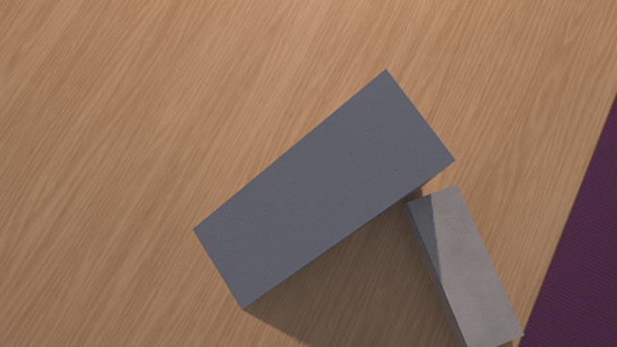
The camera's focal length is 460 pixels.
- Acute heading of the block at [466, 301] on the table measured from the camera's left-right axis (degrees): 70 deg
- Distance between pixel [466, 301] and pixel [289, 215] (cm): 15.3cm
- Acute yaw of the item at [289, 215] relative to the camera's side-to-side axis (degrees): 34 deg
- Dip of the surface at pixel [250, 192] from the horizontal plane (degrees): 27 deg
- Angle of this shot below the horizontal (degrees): 78 deg
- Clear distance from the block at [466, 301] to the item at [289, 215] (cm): 0.4cm
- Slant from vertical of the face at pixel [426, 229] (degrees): 90 deg
